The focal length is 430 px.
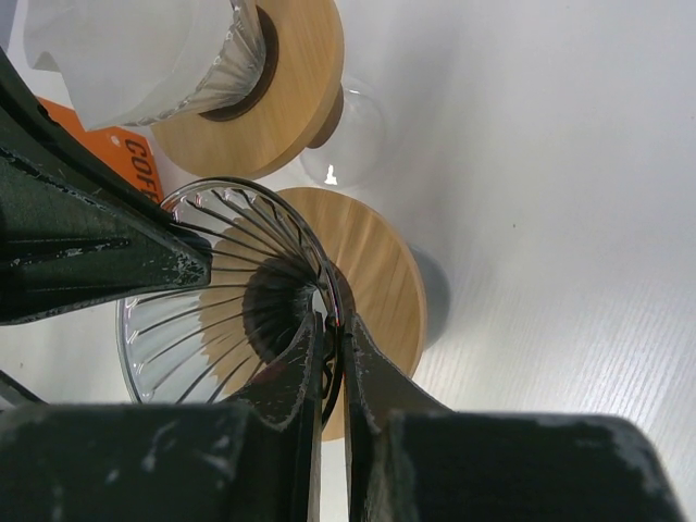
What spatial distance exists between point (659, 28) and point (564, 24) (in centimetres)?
5.4

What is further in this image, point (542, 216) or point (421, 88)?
point (421, 88)

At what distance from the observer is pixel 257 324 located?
0.196 m

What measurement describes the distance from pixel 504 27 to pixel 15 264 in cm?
31.8

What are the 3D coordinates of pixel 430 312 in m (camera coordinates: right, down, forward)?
(0.061, 0.036, 0.316)

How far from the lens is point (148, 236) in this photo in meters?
0.162

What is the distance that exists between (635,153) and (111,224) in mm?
295

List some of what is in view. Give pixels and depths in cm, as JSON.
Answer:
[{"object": "white coffee filter", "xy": [120, 44], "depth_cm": 14.4}, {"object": "cone", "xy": [207, 315], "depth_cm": 19.6}]

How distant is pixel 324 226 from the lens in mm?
196

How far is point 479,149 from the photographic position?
303 mm

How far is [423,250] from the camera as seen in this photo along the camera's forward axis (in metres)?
0.318

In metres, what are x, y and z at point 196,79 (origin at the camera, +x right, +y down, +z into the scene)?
(-0.055, -0.066, 0.152)

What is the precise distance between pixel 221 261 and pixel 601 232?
23.6 cm

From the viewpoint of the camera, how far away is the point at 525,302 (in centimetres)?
29.0

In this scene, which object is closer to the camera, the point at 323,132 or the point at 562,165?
the point at 323,132

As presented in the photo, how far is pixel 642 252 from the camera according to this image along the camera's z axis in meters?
0.263

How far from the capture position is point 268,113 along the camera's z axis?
0.203 m

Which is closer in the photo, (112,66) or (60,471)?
(60,471)
